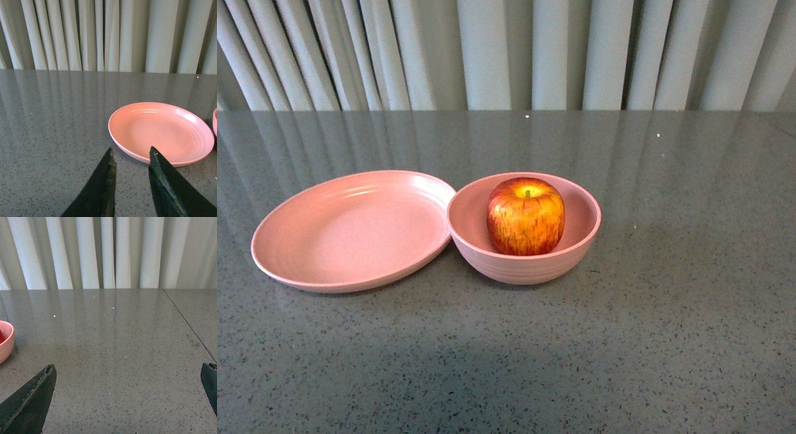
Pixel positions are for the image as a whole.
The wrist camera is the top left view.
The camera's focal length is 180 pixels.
Prompt: fingertips to the plate located at (161, 130), forward component along the gripper's axis only? Report lengths in m. Return JSON.
Response: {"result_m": 0.23}

Prompt: which way to nudge the arm for the plate located at (161, 130), left or right
Return JSON.
Response: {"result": "right"}

